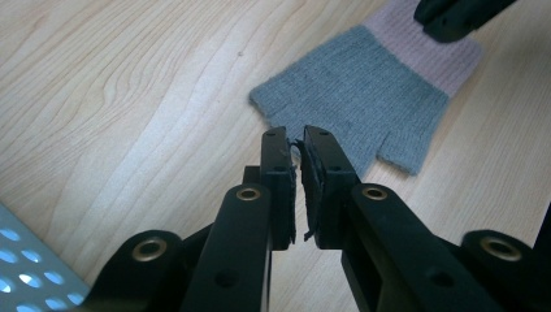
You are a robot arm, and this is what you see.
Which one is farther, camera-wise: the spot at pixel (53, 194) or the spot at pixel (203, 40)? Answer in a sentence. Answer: Of the spot at pixel (53, 194) and the spot at pixel (203, 40), the more distant from the viewpoint is the spot at pixel (203, 40).
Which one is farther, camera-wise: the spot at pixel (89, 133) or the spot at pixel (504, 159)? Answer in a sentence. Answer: Of the spot at pixel (89, 133) and the spot at pixel (504, 159), the more distant from the viewpoint is the spot at pixel (504, 159).
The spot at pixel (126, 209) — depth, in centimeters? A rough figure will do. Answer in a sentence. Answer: In this image, the depth of the spot at pixel (126, 209) is roughly 16 cm.
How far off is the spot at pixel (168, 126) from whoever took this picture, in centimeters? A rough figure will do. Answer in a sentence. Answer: From the look of it, the spot at pixel (168, 126) is 18 cm from the camera.
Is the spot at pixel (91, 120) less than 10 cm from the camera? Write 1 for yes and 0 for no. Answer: 0
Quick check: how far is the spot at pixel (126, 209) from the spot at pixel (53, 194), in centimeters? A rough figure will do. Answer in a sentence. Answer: The distance of the spot at pixel (126, 209) from the spot at pixel (53, 194) is about 4 cm.
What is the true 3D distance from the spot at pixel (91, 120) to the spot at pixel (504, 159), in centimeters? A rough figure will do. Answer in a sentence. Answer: Measured in 3D, the distance from the spot at pixel (91, 120) to the spot at pixel (504, 159) is 28 cm.
